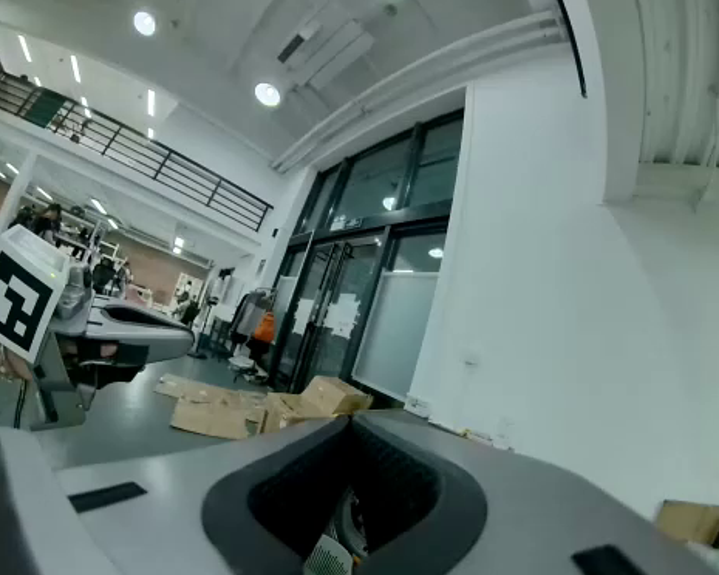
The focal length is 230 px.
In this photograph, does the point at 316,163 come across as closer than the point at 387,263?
No

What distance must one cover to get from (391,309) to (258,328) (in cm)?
192.3

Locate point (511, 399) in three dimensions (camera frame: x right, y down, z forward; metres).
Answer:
(0.886, 0.637, 1.128)

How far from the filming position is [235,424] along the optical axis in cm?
178.2

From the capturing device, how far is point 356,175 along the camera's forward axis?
3965 millimetres

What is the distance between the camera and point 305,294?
3.495 meters

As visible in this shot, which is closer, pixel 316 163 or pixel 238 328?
pixel 238 328

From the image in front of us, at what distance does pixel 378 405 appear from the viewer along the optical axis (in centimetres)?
210.5

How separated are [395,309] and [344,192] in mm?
2645

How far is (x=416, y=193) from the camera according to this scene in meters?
2.816

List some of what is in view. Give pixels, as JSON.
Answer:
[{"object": "basket", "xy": [319, 571]}]

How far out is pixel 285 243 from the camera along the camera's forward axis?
434.7cm

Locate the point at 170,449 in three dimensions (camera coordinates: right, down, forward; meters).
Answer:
(-1.269, 1.065, 1.081)

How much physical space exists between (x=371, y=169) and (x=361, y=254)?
5.665 ft

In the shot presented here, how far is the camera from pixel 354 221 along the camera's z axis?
3.110m

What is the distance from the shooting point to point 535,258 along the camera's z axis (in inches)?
50.93

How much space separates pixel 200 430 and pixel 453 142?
162.22 inches
